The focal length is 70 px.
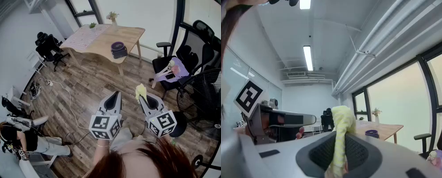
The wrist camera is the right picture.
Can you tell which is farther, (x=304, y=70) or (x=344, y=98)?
(x=304, y=70)

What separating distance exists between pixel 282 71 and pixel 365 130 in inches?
179.44

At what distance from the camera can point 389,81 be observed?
4.086ft

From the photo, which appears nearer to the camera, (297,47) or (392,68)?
(392,68)

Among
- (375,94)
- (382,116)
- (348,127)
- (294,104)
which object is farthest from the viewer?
(294,104)

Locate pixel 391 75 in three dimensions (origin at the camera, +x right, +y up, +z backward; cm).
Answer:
(133.7, 35.8, -116.4)

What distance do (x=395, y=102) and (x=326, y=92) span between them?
3474mm

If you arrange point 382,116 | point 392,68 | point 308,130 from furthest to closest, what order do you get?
1. point 308,130
2. point 382,116
3. point 392,68

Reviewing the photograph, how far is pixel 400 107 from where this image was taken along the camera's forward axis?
2.973 ft

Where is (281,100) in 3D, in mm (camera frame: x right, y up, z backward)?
(-2864, -582, -3441)

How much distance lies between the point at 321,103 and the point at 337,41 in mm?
3065

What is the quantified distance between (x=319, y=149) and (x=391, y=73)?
1.76m

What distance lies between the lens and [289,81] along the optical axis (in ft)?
11.64

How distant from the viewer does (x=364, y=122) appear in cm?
134.3

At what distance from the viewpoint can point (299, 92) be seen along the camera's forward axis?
12.544 feet

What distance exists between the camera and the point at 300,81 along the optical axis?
370.3 cm

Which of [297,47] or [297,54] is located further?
[297,54]

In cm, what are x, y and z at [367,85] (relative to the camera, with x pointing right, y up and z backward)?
(118.2, 15.0, -200.7)

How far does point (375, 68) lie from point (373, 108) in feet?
4.01

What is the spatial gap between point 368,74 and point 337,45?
5.302ft

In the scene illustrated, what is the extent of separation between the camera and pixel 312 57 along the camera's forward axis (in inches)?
111.56

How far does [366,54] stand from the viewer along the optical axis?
1.06 metres

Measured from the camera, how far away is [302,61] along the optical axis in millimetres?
3100
